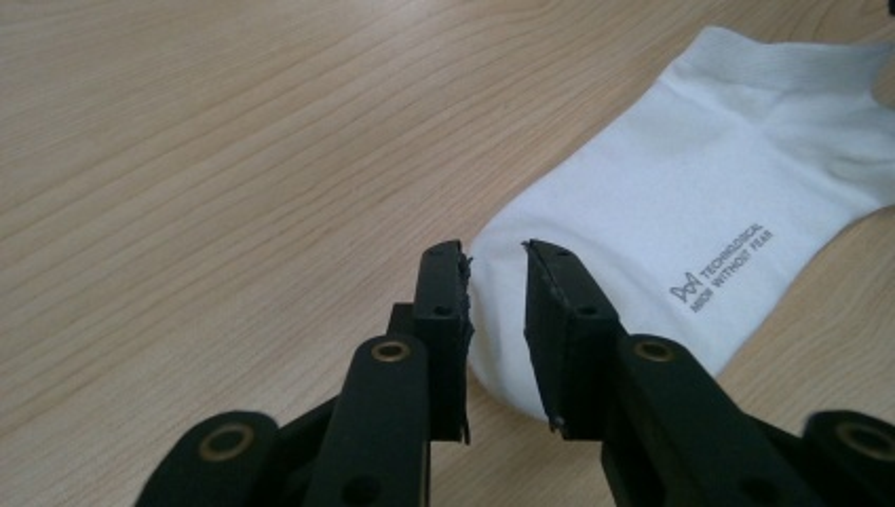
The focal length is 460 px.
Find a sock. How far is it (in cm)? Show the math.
Pixel: (695, 205)
Edge pixels: (610, 128), (771, 309)
Apparent size = sqrt((771 - 610)^2 + (309 - 128)^2) = 242 px
Actual size ≈ 8.6 cm
Distance = focal length * actual size / apparent size = 460 * 8.6 / 242 = 16.3 cm
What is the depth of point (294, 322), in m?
0.147
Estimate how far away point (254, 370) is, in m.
0.140
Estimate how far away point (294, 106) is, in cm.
18.2
